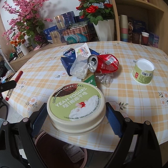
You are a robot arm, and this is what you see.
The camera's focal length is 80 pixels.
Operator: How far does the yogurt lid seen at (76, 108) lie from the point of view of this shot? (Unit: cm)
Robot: Approximately 9.1 cm.
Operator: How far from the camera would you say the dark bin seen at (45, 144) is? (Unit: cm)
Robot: Approximately 30.5 cm.
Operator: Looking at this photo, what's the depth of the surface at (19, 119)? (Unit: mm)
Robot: Approximately 704 mm.
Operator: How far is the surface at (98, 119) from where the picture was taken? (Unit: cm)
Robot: Approximately 8.7 cm.
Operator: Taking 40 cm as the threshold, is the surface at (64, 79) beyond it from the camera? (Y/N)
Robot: N.
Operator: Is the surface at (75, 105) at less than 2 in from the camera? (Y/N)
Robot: N.
